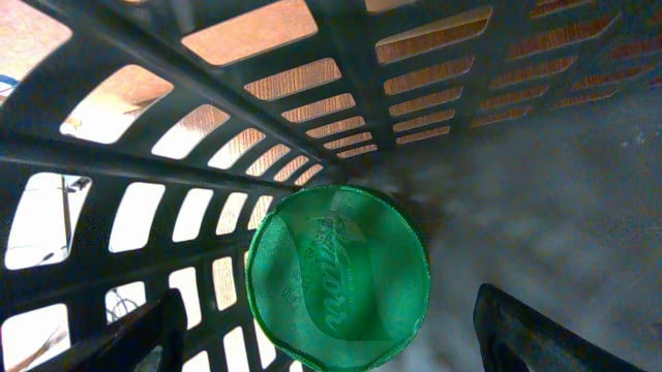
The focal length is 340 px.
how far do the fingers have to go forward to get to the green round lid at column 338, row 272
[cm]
Ignoring sideways offset, the green round lid at column 338, row 272 is ahead of the fingertips along the gripper's pointing direction by 2.1 cm.
